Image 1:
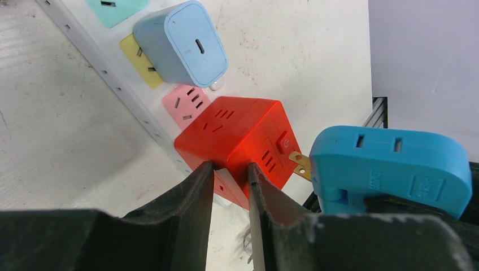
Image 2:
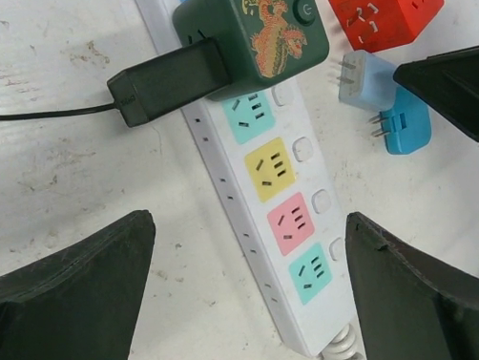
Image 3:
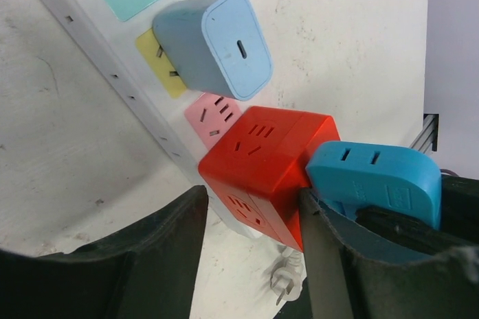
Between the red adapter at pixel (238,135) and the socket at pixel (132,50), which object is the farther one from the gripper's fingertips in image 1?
the socket
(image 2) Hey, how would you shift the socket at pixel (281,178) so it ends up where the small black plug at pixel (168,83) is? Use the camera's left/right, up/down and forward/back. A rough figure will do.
left 56 millimeters, then up 45 millimeters, then back 90 millimeters
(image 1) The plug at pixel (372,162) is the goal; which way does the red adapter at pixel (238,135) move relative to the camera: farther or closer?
closer
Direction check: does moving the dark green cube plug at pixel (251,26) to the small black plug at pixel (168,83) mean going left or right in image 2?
left
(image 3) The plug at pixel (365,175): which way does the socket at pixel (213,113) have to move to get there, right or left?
right
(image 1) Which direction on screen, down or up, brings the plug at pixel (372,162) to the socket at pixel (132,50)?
up
